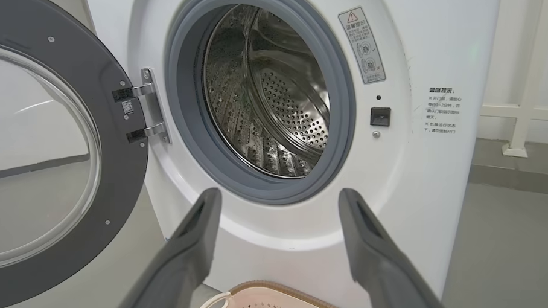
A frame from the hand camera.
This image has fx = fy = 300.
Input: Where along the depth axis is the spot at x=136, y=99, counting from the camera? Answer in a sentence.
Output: Its depth is about 50.8 cm.
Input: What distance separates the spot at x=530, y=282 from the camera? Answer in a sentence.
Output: I'd say 63.4 cm.
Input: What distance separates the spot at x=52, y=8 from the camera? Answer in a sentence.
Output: It's 40.4 cm away.
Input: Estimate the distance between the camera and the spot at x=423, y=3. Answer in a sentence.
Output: It's about 27.0 cm away.
